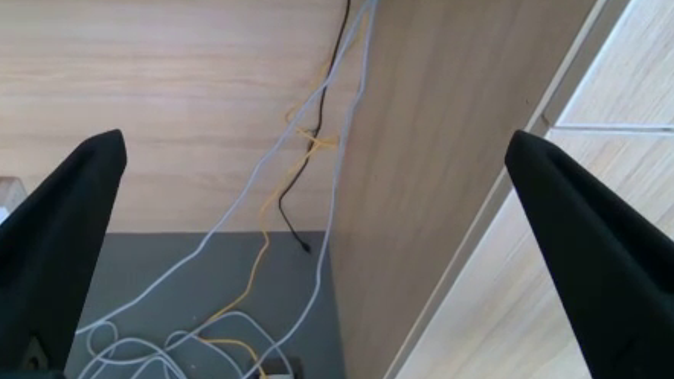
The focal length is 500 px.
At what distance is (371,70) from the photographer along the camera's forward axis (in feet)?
2.891

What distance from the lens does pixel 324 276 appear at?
124.2 centimetres

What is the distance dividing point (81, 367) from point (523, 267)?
939 mm

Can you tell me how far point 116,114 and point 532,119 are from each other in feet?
2.684

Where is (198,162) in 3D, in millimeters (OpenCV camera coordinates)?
(-302, -59, 1096)

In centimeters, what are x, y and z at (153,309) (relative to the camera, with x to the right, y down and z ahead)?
(-41.7, 27.5, 113.7)

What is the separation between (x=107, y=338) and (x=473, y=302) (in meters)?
0.842

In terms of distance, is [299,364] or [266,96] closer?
[266,96]

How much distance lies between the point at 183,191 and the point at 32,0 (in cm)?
51.3

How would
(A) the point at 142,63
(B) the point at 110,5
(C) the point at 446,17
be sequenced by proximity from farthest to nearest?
(A) the point at 142,63 → (B) the point at 110,5 → (C) the point at 446,17

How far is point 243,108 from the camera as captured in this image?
1.000 m

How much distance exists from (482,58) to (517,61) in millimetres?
67

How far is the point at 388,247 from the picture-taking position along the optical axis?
0.801 metres

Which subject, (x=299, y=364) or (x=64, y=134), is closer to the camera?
(x=64, y=134)

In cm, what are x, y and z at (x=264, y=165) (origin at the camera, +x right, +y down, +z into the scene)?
(-16.1, -5.3, 112.7)

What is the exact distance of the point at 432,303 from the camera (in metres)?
0.624

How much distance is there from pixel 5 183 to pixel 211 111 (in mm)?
492

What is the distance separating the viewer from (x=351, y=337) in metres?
1.063

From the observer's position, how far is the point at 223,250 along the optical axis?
49.04 inches

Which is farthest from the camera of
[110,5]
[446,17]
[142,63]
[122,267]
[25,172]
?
[122,267]

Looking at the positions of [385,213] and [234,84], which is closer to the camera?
[385,213]

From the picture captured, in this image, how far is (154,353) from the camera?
3.547ft

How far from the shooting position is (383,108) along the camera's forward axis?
81.8cm
